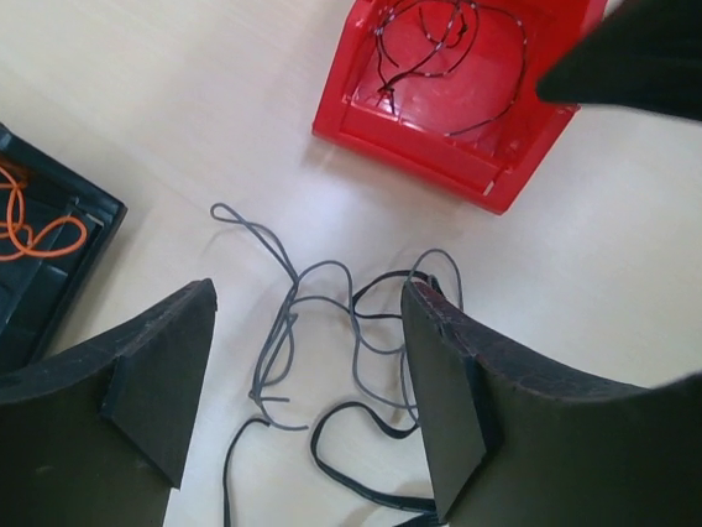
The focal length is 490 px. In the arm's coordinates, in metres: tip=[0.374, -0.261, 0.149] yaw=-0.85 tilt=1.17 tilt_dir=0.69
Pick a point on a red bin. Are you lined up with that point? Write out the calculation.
Red bin: at (422, 144)
Spot straight below the gripper: (301, 329)
Gap right in the picture ≈ 0.064 m
Gap up in the picture ≈ 0.096 m
Picture right, in the arm's axes = (cos(yaw), sin(yaw)) = (cos(-0.85), sin(-0.85)) = (0.660, -0.751)
Picture up, in the arm's axes = (-sin(yaw), cos(yaw)) = (0.751, 0.660)
Move = gap right · picture right + gap up · picture up = 0.064 · (0.660, -0.751) + 0.096 · (0.751, 0.660) = (0.114, 0.015) m
New position = tip + move = (0.374, -0.261) + (0.114, 0.015) = (0.488, -0.246) m
Length of the move = √(0.114² + 0.015²) = 0.115 m
Lined up (within 0.02 m)? 0.115 ≥ 0.02, so no
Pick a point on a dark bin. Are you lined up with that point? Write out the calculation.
Dark bin: at (64, 292)
Spot straight below the gripper: (301, 329)
Gap right in the picture ≈ -0.116 m
Gap up in the picture ≈ 0.014 m
Picture right, in the arm's axes = (cos(yaw), sin(yaw)) = (cos(-0.85), sin(-0.85)) = (0.660, -0.751)
Picture up, in the arm's axes = (-sin(yaw), cos(yaw)) = (0.751, 0.660)
Move = gap right · picture right + gap up · picture up = -0.116 · (0.660, -0.751) + 0.014 · (0.751, 0.660) = (-0.066, 0.096) m
New position = tip + move = (0.374, -0.261) + (-0.066, 0.096) = (0.308, -0.165) m
Length of the move = √((-0.066)² + 0.096²) = 0.116 m
Lined up (within 0.02 m)? 0.116 ≥ 0.02, so no
